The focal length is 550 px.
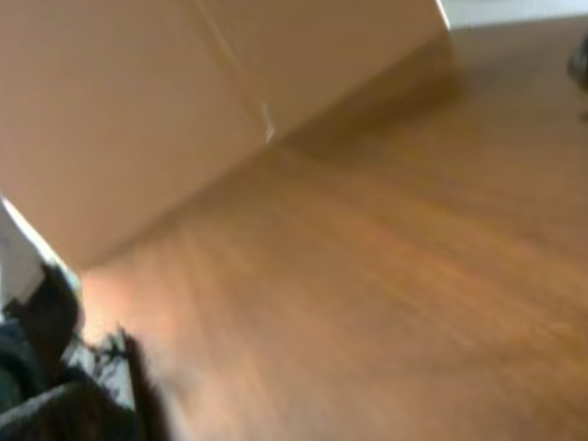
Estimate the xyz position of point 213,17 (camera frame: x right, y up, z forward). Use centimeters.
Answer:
(-13.0, 33.6, 92.5)

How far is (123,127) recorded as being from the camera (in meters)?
0.925

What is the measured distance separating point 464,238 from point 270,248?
0.832ft

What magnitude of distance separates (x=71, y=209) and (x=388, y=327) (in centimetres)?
67.7

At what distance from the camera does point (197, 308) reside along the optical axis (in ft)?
1.999

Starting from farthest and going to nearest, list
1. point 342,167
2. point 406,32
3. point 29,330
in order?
point 406,32
point 342,167
point 29,330

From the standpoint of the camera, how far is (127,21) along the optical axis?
88.8 centimetres

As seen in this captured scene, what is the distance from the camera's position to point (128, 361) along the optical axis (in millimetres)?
571

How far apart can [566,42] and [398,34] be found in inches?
15.92

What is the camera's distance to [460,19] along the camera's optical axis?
1.009 meters

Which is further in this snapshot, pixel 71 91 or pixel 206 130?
pixel 206 130

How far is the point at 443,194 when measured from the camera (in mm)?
531

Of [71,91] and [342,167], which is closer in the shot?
[342,167]

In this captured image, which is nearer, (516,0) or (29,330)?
(29,330)

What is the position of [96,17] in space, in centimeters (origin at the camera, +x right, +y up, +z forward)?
(-29.6, 30.9, 87.4)

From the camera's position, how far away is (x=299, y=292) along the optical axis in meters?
0.524

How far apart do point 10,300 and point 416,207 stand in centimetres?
35.1

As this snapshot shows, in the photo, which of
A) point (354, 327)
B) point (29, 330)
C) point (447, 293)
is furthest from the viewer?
point (354, 327)

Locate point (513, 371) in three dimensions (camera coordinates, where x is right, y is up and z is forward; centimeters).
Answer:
(13.2, -9.1, 31.6)

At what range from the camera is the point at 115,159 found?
3.060 feet

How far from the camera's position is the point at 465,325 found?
0.368 metres

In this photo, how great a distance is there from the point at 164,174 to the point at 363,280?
0.570 m

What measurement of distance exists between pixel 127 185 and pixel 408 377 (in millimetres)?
704
